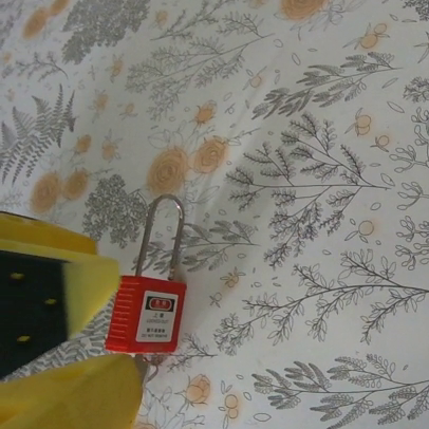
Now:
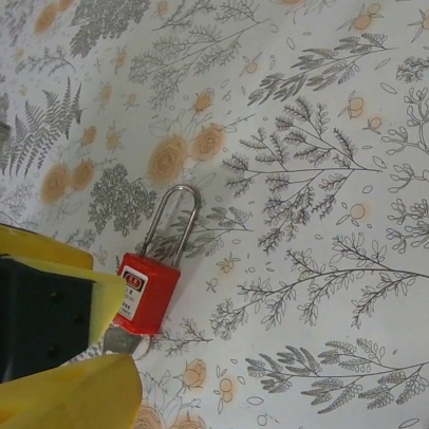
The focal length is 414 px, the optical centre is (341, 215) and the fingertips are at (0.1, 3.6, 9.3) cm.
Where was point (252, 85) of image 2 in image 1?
[256, 98]
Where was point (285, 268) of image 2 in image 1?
[293, 283]
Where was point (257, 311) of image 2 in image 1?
[263, 326]
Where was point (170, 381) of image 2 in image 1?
[172, 398]
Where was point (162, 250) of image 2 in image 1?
[162, 264]
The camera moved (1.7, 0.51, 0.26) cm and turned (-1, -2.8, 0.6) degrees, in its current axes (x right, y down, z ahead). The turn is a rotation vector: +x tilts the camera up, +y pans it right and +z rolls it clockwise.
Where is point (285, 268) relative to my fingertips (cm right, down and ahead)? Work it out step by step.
In image 1: (293, 283)
Lens distortion: small
With the camera's turn undone = (293, 283) rotated by (1, 2.8, -0.6) degrees = (314, 276)
Disparity in x = 314 - 285 = 29 px
Pixels from centre = 314 - 341 = -27 px
Depth = (focal length × move right - pixels from centre × move ahead) / disparity = (414 × 1.7 - (-27) × 0.26) / 29 = (703.8 - (-7.02)) / 29 = 710.82 / 29 = 24.5 cm
Right of the camera = (x - centre x) × depth / focal length = (285 - 341) × 24.5 / 414 = -3.3 cm
Down from the camera = (y - centre y) × depth / focal length = (268 - 215) × 24.5 / 414 = 3.1 cm
Offset = (right, down, depth) - fingertips = (-3.3, 3.1, 24.5) - (0.1, 3.6, 9.3) = (-3.4, -0.5, 15.2) cm
Would the fingertips close on that exact spot? no
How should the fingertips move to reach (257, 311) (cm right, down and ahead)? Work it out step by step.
In image 1: (263, 326)
Lens distortion: small
With the camera's turn undone = (263, 326) rotated by (1, 2.8, -0.6) degrees = (285, 318)
Disparity in x = 285 - 257 = 28 px
Pixels from centre = 285 - 341 = -56 px
Depth = (focal length × move right - pixels from centre × move ahead) / disparity = (414 × 1.7 - (-56) × 0.26) / 28 = (703.8 - (-14.56)) / 28 = 718.36 / 28 = 25.7 cm
Right of the camera = (x - centre x) × depth / focal length = (257 - 341) × 25.7 / 414 = -5.2 cm
Down from the camera = (y - centre y) × depth / focal length = (311 - 215) × 25.7 / 414 = 6.0 cm
Offset = (right, down, depth) - fingertips = (-5.2, 6.0, 25.7) - (0.1, 3.6, 9.3) = (-5.3, 2.4, 16.4) cm
Would the fingertips close on that exact spot? no
